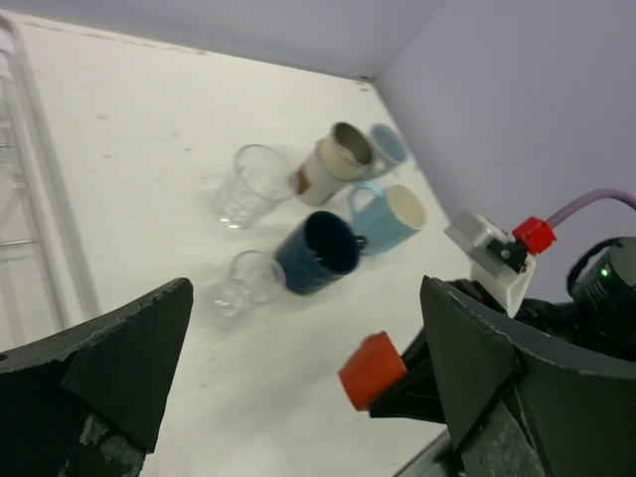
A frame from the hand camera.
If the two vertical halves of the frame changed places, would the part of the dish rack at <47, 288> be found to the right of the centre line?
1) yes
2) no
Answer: 1)
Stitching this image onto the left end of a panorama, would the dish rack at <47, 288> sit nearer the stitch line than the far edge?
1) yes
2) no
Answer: 2)
